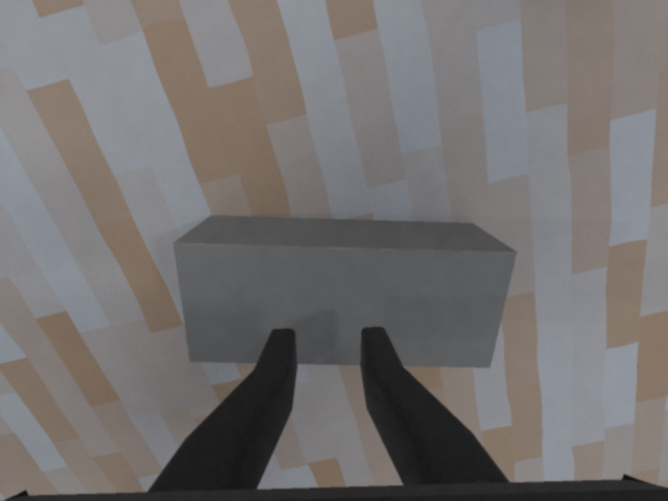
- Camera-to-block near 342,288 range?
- 0.112 metres
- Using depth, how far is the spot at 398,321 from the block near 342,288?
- 0.023 metres
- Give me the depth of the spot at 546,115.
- 0.130 metres
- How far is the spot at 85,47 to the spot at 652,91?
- 0.211 metres
